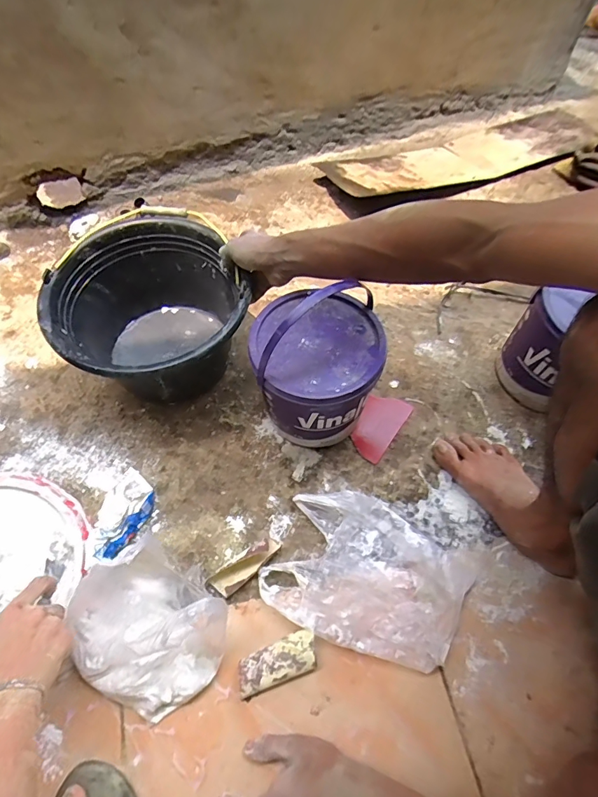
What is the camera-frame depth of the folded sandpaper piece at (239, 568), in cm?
58.6
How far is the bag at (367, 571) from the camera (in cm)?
58.3
